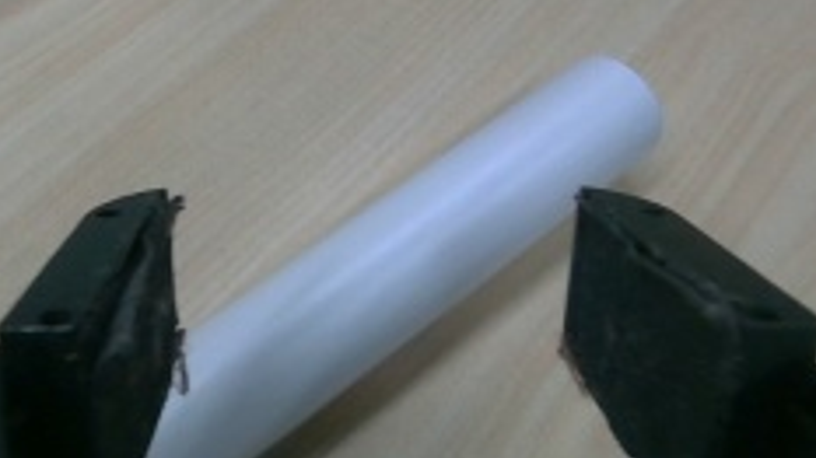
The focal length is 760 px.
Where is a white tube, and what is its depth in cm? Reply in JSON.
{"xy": [362, 288], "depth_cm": 13.5}
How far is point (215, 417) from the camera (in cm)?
12.5
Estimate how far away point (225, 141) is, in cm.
17.7
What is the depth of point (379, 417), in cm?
14.0
